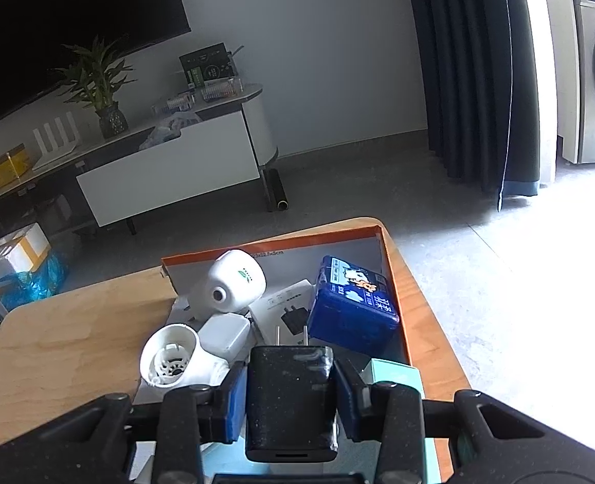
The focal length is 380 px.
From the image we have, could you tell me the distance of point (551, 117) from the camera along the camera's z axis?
39.79 inches

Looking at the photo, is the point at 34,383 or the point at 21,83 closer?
the point at 34,383

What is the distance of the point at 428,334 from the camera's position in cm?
28.7

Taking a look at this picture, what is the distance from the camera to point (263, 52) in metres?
1.384

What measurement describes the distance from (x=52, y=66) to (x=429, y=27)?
145.3 centimetres

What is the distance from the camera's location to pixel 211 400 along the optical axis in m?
0.094

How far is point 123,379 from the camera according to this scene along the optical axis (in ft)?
1.018

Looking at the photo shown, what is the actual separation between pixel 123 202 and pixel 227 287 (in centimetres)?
102.5

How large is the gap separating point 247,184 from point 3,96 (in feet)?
3.951

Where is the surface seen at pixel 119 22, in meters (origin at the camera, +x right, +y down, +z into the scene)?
(-0.667, -0.856, 1.178)

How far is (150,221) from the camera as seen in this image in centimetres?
156.1

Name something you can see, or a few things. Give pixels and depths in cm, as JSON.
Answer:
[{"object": "blue packet", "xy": [354, 306], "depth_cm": 24.2}, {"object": "dark curtain", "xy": [467, 46], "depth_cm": 99.3}, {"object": "black charger block", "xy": [290, 406], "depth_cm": 11.2}, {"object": "TV stand", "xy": [163, 159], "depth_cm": 112.5}]

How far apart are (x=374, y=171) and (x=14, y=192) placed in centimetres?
142.3

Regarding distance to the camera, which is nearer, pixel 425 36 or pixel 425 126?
pixel 425 36

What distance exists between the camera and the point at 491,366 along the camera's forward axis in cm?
65.7

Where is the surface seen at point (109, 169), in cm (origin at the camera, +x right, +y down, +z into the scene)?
(-59.6, -24.3, 110.9)

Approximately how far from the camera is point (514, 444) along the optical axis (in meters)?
0.058

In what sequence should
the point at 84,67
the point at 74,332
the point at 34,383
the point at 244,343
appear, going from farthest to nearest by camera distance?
the point at 84,67 → the point at 74,332 → the point at 34,383 → the point at 244,343
